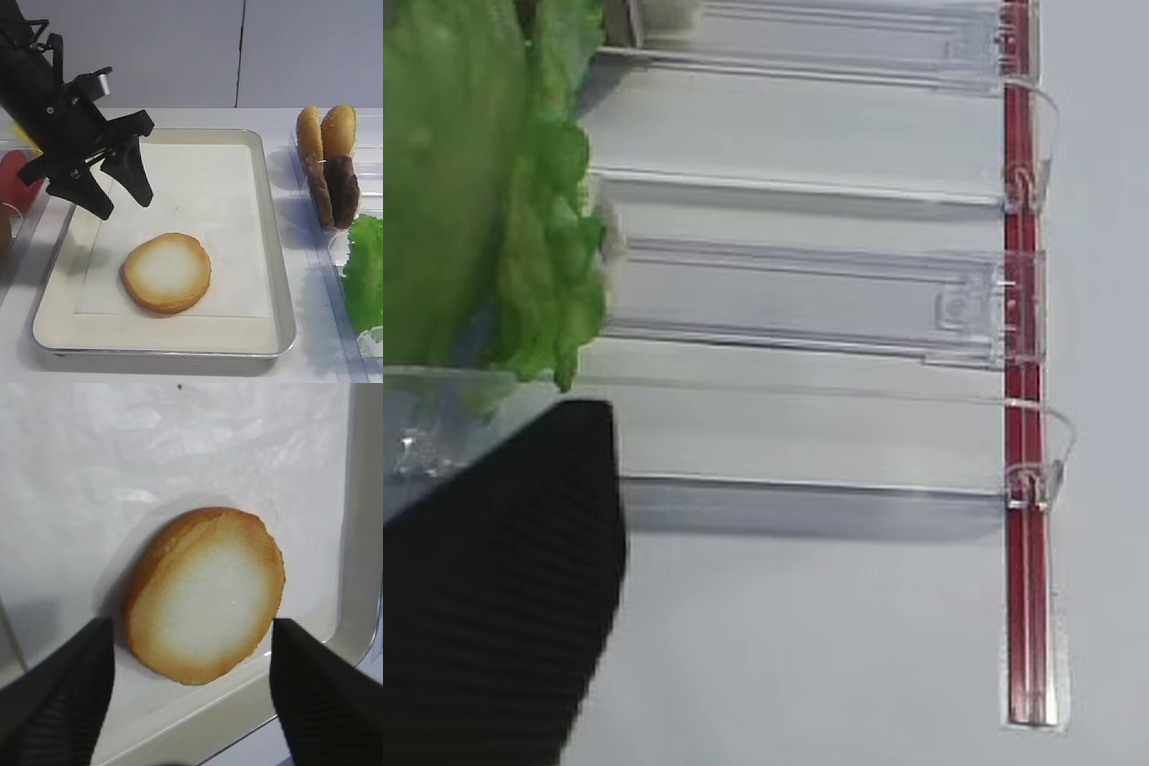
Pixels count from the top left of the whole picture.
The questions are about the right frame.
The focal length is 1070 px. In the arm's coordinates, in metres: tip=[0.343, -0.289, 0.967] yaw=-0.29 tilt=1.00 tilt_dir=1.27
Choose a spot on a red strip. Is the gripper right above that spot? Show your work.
Red strip: pixel (1028, 401)
Spot straight below the gripper: (898, 740)
Error right in the image ≈ 0.037 m
Error up in the image ≈ 0.090 m
Image right, in the arm's axes = (cos(yaw), sin(yaw)) = (cos(-0.29), sin(-0.29)) = (0.958, -0.286)
Image up, in the arm's axes = (-sin(yaw), cos(yaw)) = (0.286, 0.958)
Move = error right * image right + error up * image up = 0.037 * (0.958, -0.286) + 0.090 * (0.286, 0.958) = (0.061, 0.076) m
Target = tip + move = (0.343, -0.289) + (0.061, 0.076) = (0.404, -0.213) m
Length of the move = sqrt(0.061^2 + 0.076^2) = 0.097 m
Lined up (within 0.02 m)? 0.097 >= 0.02, so no
